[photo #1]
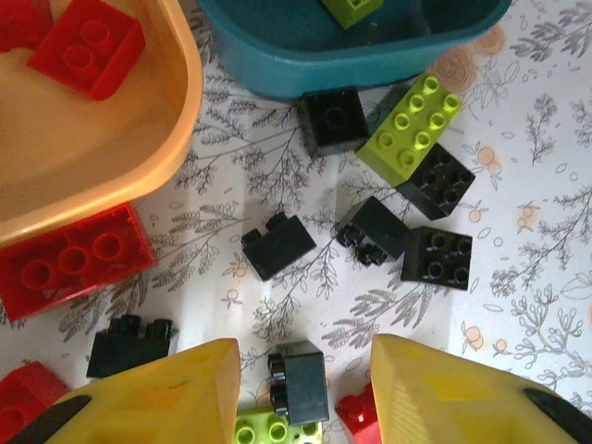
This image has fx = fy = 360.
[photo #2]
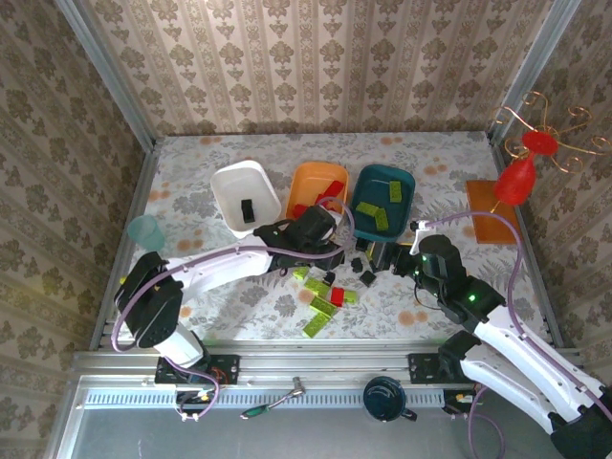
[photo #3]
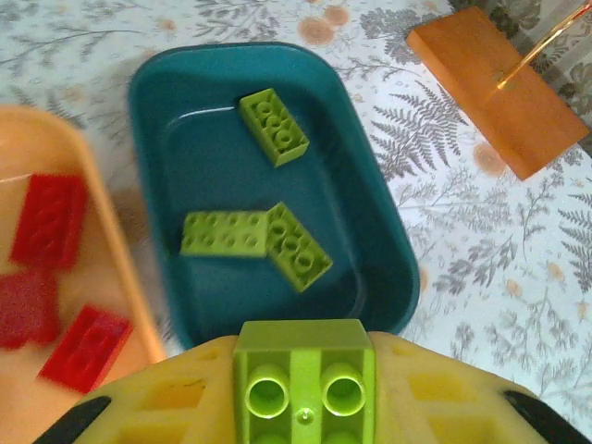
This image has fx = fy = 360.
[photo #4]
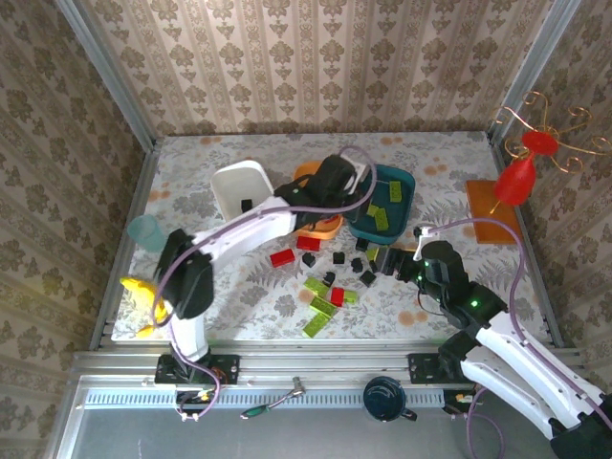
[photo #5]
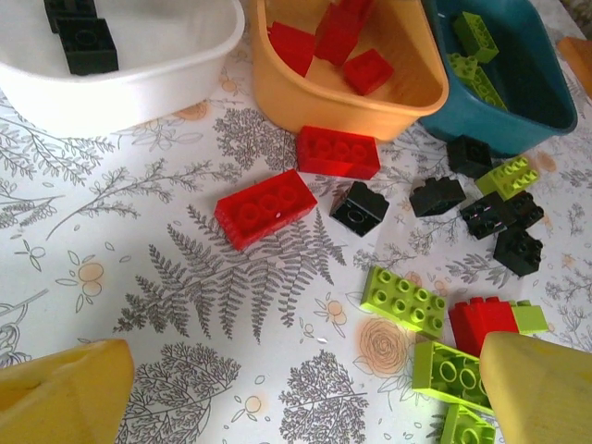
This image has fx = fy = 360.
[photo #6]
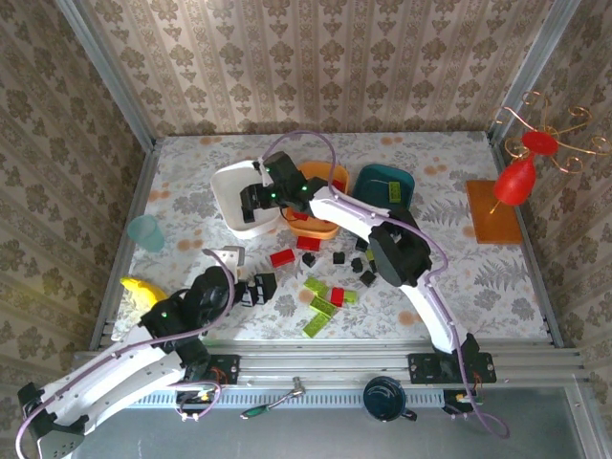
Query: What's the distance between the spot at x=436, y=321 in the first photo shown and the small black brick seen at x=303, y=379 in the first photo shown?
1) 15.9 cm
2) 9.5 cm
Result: 2
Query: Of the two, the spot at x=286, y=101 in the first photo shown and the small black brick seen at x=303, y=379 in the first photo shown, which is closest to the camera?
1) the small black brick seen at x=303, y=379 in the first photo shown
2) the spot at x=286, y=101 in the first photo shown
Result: 1
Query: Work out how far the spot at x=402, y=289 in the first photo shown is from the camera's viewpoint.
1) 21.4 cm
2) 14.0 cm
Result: 1
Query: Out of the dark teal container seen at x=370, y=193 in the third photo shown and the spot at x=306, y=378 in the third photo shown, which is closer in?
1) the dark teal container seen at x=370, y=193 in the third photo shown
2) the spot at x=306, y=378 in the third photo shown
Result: 2
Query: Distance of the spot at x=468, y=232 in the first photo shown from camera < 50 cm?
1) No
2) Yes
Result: 2
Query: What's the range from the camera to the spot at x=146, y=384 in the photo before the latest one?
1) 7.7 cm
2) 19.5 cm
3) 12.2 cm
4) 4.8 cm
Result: 2
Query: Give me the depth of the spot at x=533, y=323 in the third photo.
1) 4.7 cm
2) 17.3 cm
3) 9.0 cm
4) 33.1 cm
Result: 4
